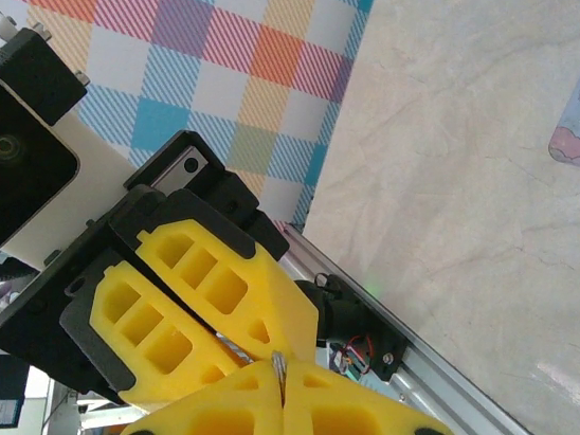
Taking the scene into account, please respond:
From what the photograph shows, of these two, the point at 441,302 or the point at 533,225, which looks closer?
the point at 533,225

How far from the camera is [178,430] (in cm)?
6.3

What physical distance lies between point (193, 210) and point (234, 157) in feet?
2.218

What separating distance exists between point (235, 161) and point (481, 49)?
1.483 feet

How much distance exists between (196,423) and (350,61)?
0.844m

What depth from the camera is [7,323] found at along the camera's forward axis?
0.128 meters

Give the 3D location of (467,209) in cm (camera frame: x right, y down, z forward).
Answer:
(20.6, -1.0, 48.9)

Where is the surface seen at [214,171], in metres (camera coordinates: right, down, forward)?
(-0.032, -0.019, 0.174)

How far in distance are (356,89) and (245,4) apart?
0.786ft

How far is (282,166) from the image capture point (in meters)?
0.841

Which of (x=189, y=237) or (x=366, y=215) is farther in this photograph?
(x=366, y=215)

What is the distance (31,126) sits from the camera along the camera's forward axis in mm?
111

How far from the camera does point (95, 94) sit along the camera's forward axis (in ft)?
2.186

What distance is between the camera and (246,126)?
0.784 m

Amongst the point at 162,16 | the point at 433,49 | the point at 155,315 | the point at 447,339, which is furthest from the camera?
the point at 162,16

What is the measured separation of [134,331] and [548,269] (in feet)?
1.321

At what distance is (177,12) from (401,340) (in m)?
0.609

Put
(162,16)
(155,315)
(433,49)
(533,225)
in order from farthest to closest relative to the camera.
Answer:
(162,16), (433,49), (533,225), (155,315)

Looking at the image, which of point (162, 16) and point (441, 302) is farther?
point (162, 16)

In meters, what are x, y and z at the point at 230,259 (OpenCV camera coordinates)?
(-0.017, 0.012, 0.117)

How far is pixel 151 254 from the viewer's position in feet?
0.408

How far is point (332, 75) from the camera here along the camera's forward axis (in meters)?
0.822

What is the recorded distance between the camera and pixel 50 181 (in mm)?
126
